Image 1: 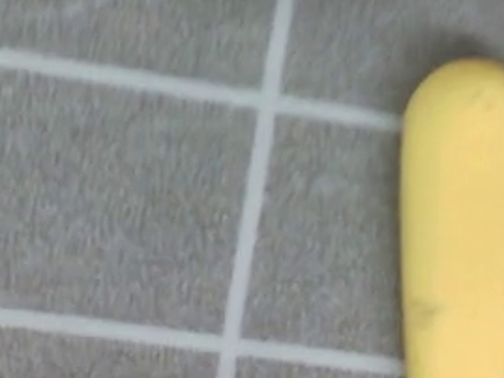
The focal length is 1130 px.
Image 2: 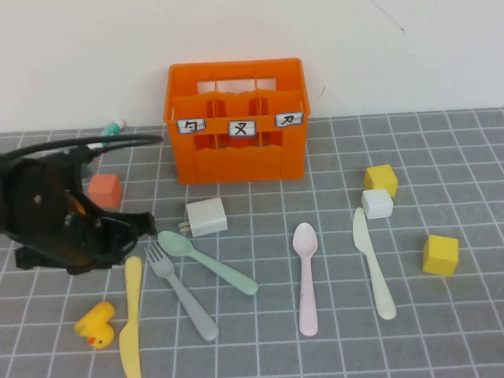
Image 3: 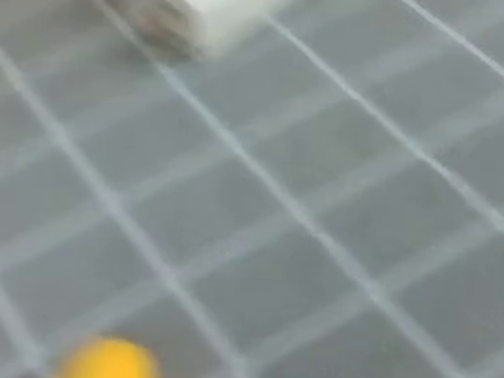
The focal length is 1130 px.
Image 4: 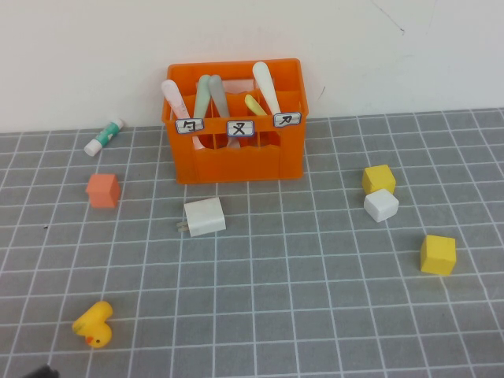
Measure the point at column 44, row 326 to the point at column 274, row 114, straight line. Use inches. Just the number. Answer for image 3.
4.5
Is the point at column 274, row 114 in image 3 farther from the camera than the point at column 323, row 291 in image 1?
yes
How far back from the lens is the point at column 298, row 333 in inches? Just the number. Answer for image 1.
7.4
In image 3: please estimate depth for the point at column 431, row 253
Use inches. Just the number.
14.0
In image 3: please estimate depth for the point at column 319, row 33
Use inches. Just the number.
17.2
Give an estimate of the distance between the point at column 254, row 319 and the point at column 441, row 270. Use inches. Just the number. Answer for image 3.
2.3
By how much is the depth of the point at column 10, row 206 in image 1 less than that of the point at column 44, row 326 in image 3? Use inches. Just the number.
6.7
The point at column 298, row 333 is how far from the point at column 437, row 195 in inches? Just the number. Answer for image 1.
1.3
